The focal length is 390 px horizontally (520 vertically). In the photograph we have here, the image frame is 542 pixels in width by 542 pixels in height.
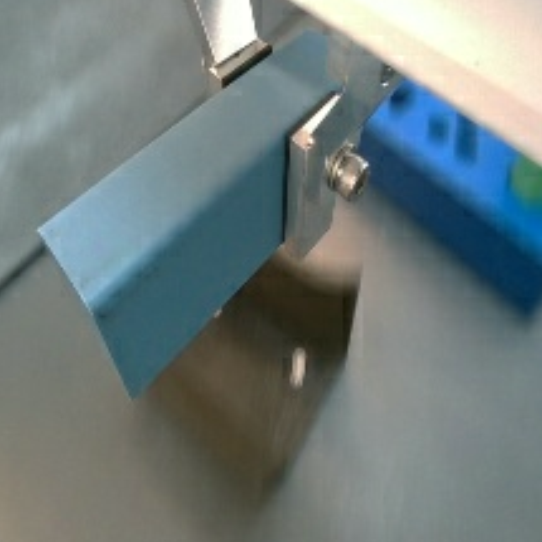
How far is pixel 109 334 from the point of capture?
3.41 inches

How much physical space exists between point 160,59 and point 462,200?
32.3cm

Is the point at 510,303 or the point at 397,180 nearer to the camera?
the point at 510,303

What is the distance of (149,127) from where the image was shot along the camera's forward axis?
414 millimetres

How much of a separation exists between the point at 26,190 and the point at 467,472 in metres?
0.388

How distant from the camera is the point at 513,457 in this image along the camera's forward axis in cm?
25.7

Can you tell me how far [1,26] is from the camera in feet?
1.129

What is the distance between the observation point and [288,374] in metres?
0.280

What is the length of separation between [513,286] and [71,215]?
310mm

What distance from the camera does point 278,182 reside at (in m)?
0.112

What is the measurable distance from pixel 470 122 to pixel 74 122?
1.187 ft

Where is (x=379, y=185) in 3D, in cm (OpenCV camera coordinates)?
(9.9, -5.9, 36.6)

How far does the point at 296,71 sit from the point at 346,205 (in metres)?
0.258

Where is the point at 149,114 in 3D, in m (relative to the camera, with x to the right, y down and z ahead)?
(-0.129, -0.125, 0.415)

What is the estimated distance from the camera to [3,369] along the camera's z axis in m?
0.294

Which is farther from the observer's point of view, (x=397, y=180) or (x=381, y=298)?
(x=397, y=180)

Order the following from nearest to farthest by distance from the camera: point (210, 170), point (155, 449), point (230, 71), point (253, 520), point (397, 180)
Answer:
point (210, 170) < point (230, 71) < point (253, 520) < point (155, 449) < point (397, 180)

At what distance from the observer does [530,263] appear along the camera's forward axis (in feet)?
0.927

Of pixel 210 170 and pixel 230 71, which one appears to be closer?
pixel 210 170

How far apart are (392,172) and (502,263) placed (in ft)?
0.339

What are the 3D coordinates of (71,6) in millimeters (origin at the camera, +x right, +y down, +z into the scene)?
(-197, -196, 379)

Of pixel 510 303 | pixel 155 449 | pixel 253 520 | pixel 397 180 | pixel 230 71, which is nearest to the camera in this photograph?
pixel 230 71

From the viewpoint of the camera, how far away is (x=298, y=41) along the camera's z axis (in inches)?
5.04
